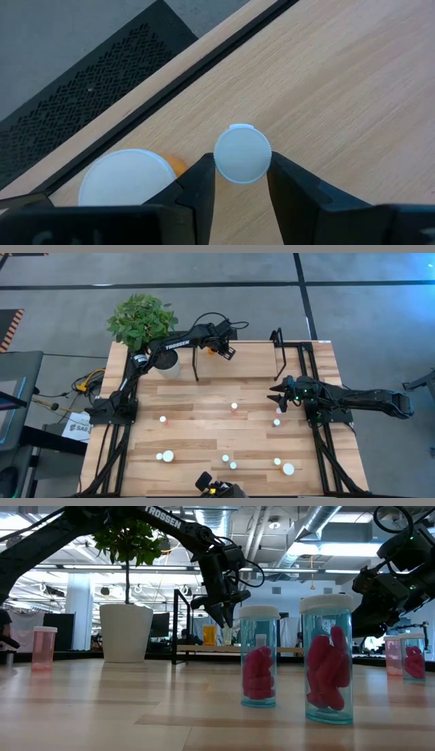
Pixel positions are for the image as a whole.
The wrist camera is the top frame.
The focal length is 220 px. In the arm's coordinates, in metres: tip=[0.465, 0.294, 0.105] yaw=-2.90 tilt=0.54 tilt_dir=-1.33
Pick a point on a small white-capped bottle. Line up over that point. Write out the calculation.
Small white-capped bottle: pixel (242, 153)
Where the gripper would land: (240, 162)
Gap right in the image ≈ 0.000 m
Gap up in the image ≈ 0.004 m
Image right, in the arm's axes = (cos(yaw), sin(yaw)) = (cos(-2.90), sin(-2.90)) = (-0.971, -0.239)
Image up, in the arm's axes = (-sin(yaw), cos(yaw)) = (0.239, -0.971)
Move = gap right · image right + gap up · image up = 0.000 · (-0.971, -0.239) + 0.004 · (0.239, -0.971) = (0.001, -0.004) m
New position = tip + move = (0.465, 0.294) + (0.001, -0.004) = (0.466, 0.290) m
Length of the move = √(0.001² + (-0.004)²) = 0.004 m
Lined up to begin with (within 0.02 m)? 0.004 < 0.02, so yes
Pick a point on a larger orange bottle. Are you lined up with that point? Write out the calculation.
Larger orange bottle: pixel (126, 178)
Where the gripper would land: (240, 162)
Gap right in the image ≈ -0.052 m
Gap up in the image ≈ -0.007 m
Image right, in the arm's axes = (cos(yaw), sin(yaw)) = (cos(-2.90), sin(-2.90)) = (-0.971, -0.239)
Image up, in the arm's axes = (-sin(yaw), cos(yaw)) = (0.239, -0.971)
Move = gap right · image right + gap up · image up = -0.052 · (-0.971, -0.239) + (-0.007) · (0.239, -0.971) = (0.049, 0.019) m
New position = tip + move = (0.465, 0.294) + (0.049, 0.019) = (0.514, 0.313) m
Length of the move = √(0.049² + 0.019²) = 0.053 m
Lined up (within 0.02 m)? 0.053 ≥ 0.02, so no
